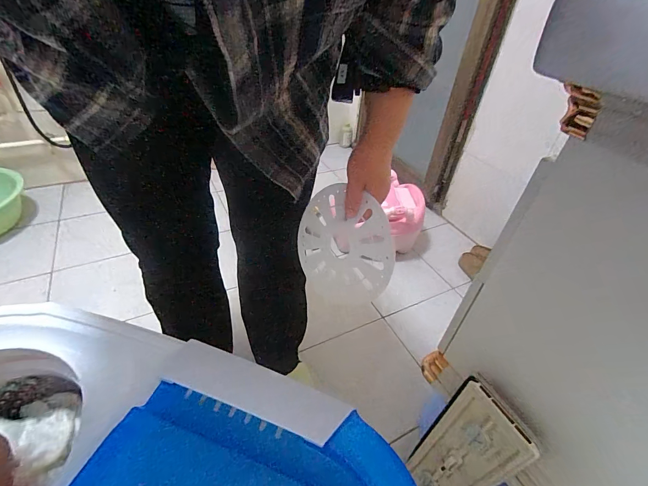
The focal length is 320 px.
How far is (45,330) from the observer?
33.1cm

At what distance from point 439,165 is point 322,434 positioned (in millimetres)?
1361

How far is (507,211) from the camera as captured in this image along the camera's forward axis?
3.638 ft

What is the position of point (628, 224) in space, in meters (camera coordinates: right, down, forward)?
(0.316, -0.019, 0.337)

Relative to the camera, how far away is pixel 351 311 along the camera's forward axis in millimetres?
1008

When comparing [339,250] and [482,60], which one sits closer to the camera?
[339,250]

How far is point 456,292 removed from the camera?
1132 millimetres

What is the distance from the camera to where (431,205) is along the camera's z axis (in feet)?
4.94

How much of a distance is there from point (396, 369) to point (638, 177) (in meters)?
0.74

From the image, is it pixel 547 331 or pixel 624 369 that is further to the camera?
pixel 547 331

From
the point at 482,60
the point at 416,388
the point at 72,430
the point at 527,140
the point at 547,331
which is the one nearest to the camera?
the point at 72,430

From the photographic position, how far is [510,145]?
3.596 ft

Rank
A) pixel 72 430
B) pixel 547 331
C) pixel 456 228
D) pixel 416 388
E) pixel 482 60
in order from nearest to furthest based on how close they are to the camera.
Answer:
pixel 72 430 < pixel 547 331 < pixel 416 388 < pixel 482 60 < pixel 456 228

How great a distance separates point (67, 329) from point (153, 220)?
0.820 feet

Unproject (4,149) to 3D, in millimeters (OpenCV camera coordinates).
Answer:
(-1417, -416, 1437)

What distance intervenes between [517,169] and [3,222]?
1953 mm

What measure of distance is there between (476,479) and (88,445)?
0.57m

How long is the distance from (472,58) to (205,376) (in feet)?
4.43

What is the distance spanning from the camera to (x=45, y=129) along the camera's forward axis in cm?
138.0

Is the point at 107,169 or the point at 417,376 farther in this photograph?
the point at 417,376

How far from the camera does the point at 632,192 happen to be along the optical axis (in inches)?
13.01

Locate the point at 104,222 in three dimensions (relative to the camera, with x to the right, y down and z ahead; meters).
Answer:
(-0.915, -0.086, 1.350)

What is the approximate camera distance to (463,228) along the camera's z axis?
1.34m
